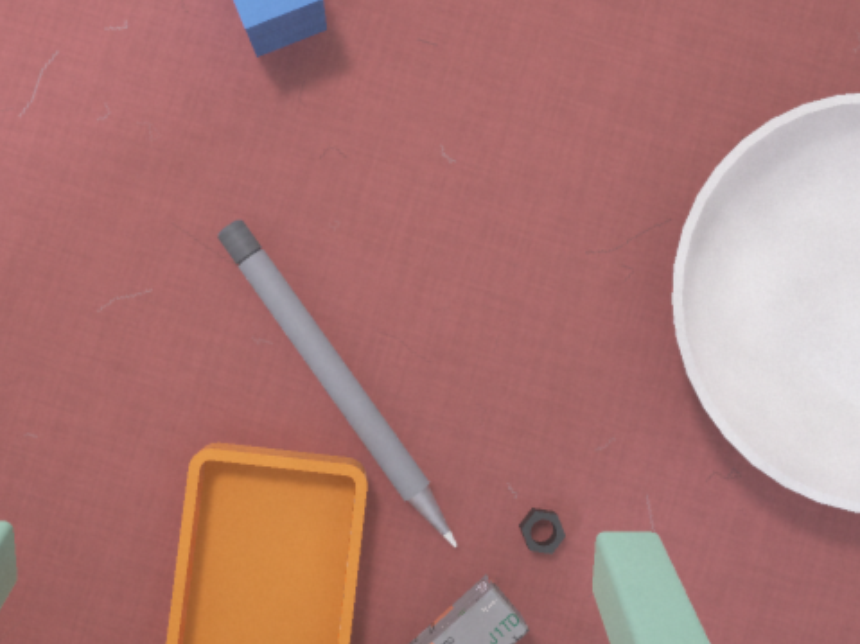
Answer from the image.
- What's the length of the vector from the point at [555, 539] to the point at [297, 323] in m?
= 0.110
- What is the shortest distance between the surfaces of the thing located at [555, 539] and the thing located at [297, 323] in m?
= 0.022
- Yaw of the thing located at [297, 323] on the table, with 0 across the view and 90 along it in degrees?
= 54
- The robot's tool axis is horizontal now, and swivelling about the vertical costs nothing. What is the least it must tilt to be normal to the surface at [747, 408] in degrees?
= 49
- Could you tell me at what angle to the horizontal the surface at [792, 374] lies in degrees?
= 0
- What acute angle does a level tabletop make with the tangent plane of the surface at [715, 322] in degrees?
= 33
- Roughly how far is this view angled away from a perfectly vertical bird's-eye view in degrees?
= 4
